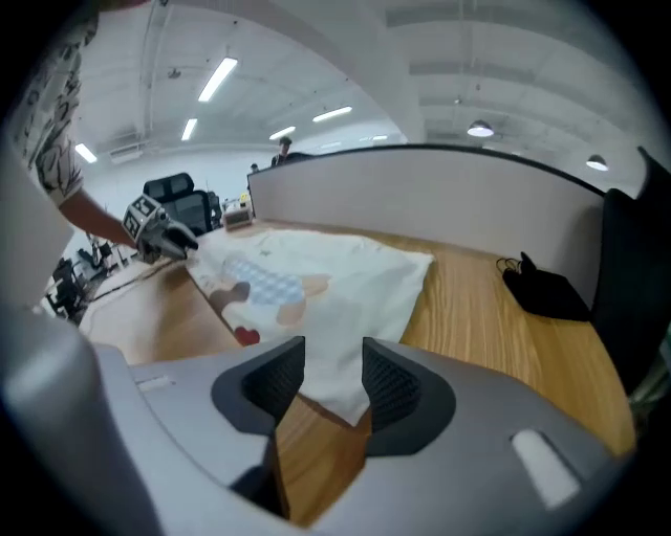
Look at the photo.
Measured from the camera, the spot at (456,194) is 321 mm away.
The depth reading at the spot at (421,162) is 334 mm.
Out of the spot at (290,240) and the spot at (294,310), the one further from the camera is the spot at (290,240).
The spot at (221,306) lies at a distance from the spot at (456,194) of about 532 mm.
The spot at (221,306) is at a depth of 195 mm.
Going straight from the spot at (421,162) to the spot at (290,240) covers 396 mm.
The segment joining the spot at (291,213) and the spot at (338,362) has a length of 651 mm.
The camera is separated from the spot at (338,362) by 124 mm.
